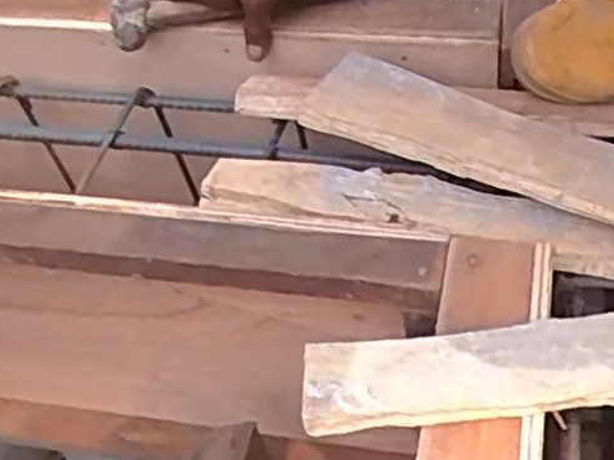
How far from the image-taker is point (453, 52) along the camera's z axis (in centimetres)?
69.2

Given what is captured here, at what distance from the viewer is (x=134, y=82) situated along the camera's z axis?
32.02 inches

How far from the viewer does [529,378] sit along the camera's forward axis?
0.477 m

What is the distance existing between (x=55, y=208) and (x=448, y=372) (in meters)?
0.328

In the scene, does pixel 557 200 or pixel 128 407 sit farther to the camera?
pixel 128 407

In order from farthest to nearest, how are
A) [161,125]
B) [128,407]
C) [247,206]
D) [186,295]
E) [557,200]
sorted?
[128,407] → [161,125] → [186,295] → [247,206] → [557,200]

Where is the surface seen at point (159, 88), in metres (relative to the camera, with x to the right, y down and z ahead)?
(-0.140, -0.137, 0.805)

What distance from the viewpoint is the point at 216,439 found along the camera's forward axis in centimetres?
69.9

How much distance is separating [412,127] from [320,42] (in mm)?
152

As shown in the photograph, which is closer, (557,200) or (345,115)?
(557,200)

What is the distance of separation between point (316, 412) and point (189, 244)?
0.173 metres

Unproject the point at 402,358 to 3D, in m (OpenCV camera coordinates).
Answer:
(0.058, 0.077, 0.494)

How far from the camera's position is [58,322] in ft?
2.658

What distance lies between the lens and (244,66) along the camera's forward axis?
0.754 metres

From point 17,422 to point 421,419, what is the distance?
0.597 metres

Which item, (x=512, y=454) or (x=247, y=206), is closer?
(x=512, y=454)

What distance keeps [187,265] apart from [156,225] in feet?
0.146

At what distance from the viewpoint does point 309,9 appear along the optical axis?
2.390 ft

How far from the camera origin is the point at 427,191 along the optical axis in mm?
623

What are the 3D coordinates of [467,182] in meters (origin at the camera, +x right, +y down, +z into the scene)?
(0.125, -0.037, 0.632)

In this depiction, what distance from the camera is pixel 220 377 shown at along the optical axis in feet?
2.629

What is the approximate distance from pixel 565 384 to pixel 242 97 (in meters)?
0.373

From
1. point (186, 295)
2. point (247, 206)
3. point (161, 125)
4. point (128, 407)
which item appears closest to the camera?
point (247, 206)
